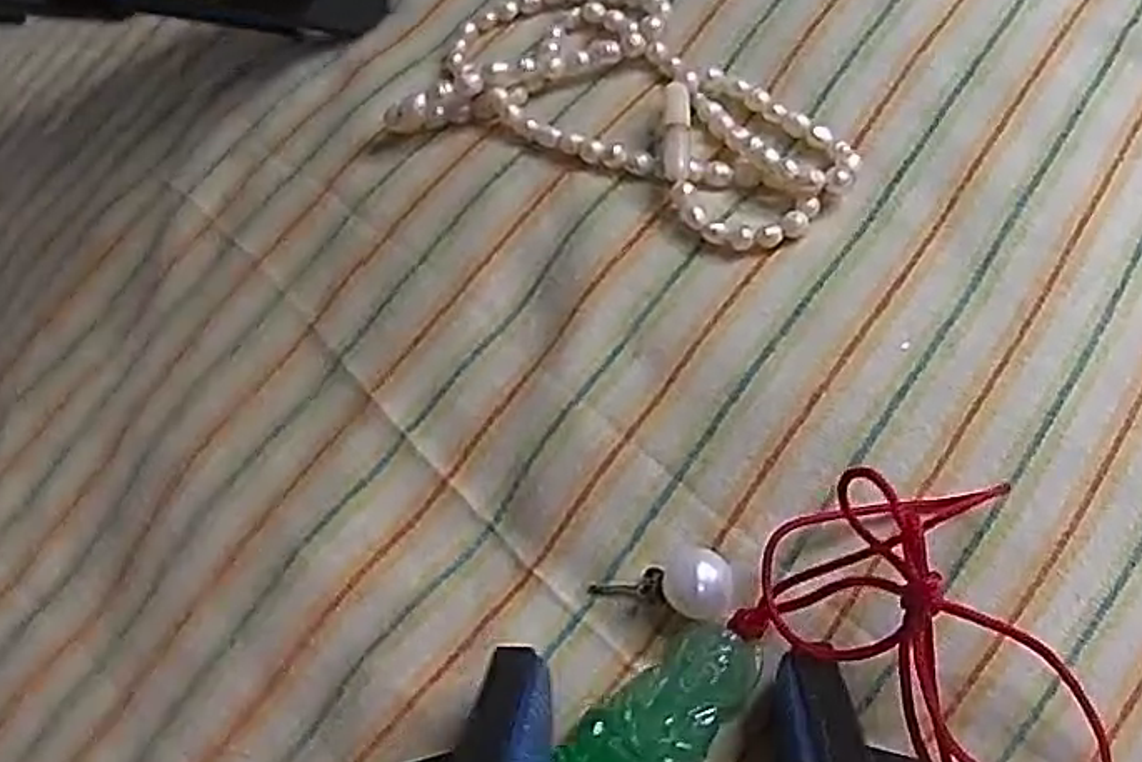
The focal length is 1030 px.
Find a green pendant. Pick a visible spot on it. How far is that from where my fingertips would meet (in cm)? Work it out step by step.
Where the fingertips would meet: at (670, 695), depth ≈ 12.9 cm
Green pendant: at (632, 752), depth ≈ 11.6 cm
Forward = object depth − fingertip depth = 11.6 − 12.9 = -1.3 cm
Right of the fingertips ≈ -0.5 cm
Down from the fingertips ≈ 0.3 cm
Straight-line distance = √(forward² + right² + down²) = √((-1.3)² + (-0.5)² + 0.3²) = 1.4 cm
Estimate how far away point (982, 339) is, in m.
0.133
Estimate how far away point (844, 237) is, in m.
0.144
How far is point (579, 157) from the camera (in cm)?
15.9
